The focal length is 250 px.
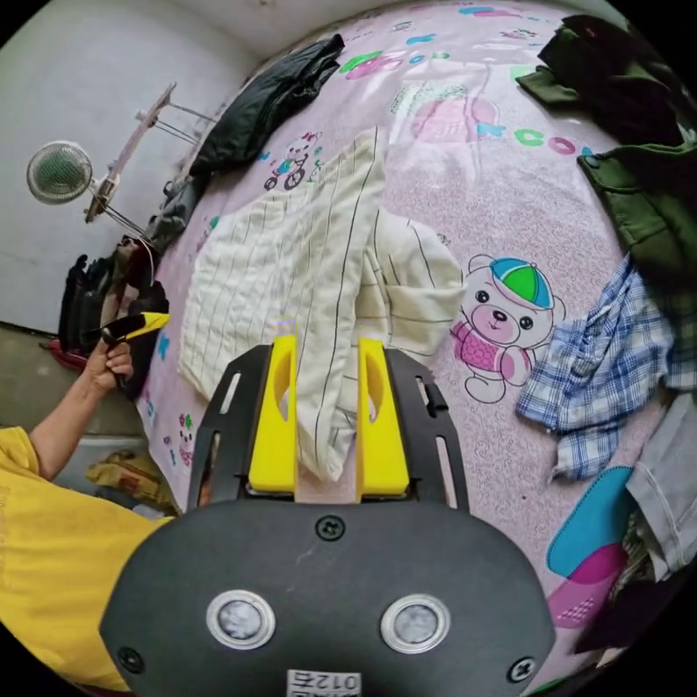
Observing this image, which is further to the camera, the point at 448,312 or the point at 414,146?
the point at 414,146

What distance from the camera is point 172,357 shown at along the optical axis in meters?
0.550

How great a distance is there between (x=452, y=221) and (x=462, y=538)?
0.295 meters

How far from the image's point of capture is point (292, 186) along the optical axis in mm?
412

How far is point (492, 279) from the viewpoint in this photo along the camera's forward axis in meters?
0.223

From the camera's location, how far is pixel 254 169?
0.515m

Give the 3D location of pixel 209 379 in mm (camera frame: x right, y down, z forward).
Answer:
(-219, 51, 349)

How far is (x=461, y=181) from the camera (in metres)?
0.250

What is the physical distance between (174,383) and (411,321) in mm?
589

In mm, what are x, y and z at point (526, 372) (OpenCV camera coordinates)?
(166, 23, 197)

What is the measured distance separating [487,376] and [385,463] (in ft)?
0.625

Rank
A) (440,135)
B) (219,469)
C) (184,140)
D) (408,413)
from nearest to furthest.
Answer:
(219,469), (408,413), (440,135), (184,140)

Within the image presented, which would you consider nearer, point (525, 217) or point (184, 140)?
point (525, 217)

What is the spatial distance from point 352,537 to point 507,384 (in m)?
0.217

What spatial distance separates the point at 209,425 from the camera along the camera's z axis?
7.0 centimetres

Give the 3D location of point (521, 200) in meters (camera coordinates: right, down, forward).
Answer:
(0.202, -0.163, 0.212)

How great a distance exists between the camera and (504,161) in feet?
0.731

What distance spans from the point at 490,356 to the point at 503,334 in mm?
26

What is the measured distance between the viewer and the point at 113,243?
98.8cm

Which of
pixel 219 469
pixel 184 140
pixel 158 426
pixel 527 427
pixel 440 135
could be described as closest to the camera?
pixel 219 469

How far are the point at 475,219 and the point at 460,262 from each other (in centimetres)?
5.7

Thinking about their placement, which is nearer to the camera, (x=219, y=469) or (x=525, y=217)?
(x=219, y=469)

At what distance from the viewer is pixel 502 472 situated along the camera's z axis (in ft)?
0.626
